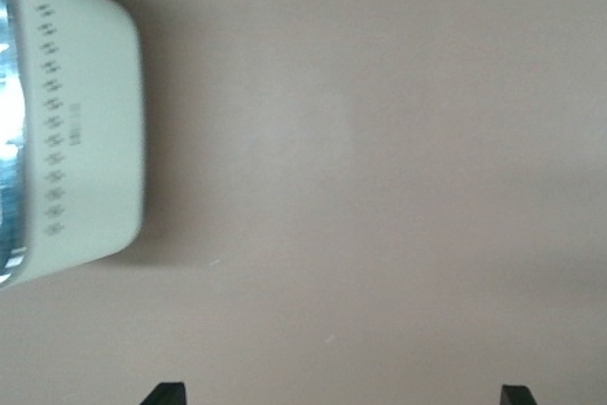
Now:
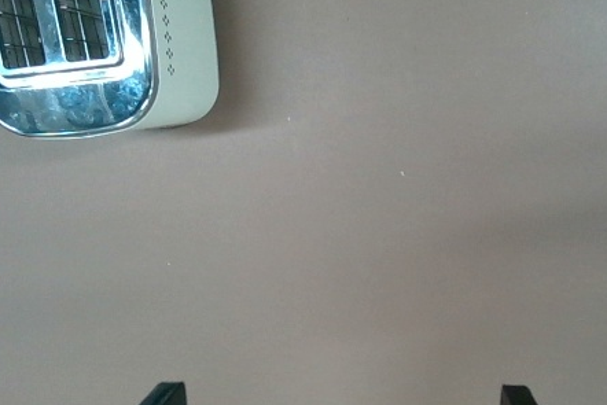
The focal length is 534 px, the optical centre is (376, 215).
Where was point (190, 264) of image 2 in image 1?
[94, 399]
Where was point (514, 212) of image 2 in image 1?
[453, 396]
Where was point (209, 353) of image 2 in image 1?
out of view
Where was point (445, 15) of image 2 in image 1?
[394, 176]
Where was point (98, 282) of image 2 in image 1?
out of view
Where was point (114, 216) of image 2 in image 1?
[21, 337]
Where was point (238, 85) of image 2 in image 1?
[165, 220]
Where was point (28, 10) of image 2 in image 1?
out of view
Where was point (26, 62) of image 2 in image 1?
out of view
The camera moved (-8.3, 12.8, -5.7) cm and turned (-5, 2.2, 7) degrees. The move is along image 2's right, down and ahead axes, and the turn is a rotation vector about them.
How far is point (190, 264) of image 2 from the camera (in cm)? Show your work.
In image 1: (94, 399)
Lens distortion: small
Corrected for the turn = (94, 399) rotated by (5, -2.2, -7) degrees = (98, 385)
Disparity in y = 385 - 264 = 121 px
Pixels from centre = 385 - 215 = 170 px
Depth = (focal length * move down - pixels from centre * move ahead) / disparity = (534 * 12.8 - 170 * (-5.7)) / 121 = (6835.2 - (-969)) / 121 = 7804.2 / 121 = 64.5 cm
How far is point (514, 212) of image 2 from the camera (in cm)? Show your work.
In image 1: (453, 396)
Lens distortion: small
Corrected for the turn = (453, 396) rotated by (5, -2.2, -7) degrees = (449, 336)
Disparity in y = 336 - 212 = 124 px
Pixels from centre = 336 - 215 = 121 px
Depth = (focal length * move down - pixels from centre * move ahead) / disparity = (534 * 12.8 - 121 * (-5.7)) / 124 = (6835.2 - (-689.7)) / 124 = 7524.9 / 124 = 60.7 cm
